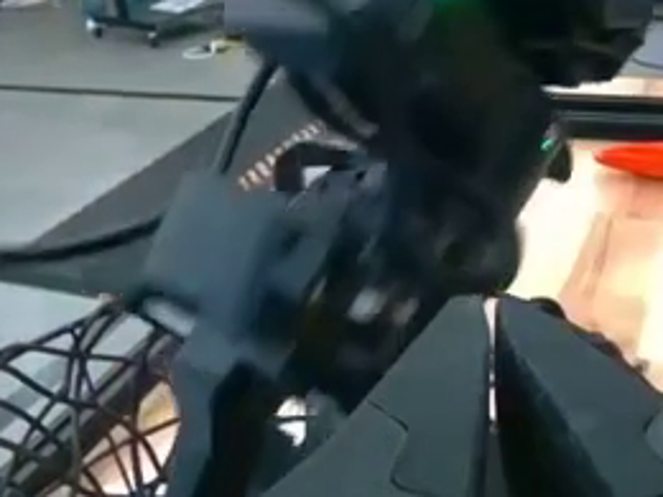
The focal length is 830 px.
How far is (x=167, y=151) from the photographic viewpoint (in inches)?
138.06

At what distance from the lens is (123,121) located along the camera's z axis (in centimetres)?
388.2

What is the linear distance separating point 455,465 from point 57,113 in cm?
429.5

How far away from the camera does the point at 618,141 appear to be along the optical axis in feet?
2.521

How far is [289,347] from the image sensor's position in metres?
0.227

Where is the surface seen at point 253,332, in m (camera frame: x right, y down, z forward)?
(-0.021, 0.023, 0.232)

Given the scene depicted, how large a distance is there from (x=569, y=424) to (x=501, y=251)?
0.212 meters

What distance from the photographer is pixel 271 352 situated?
228 millimetres

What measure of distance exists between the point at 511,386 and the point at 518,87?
0.200 meters

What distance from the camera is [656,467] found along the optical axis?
62 mm

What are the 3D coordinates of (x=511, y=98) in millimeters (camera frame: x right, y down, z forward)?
(60, -50, 268)

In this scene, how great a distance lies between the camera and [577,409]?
0.073m

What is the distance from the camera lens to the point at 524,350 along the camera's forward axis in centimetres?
8.9

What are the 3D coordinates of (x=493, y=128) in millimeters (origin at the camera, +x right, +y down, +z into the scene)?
(53, -39, 262)

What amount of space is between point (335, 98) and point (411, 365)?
14.8 centimetres

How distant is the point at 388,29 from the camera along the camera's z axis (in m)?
0.214
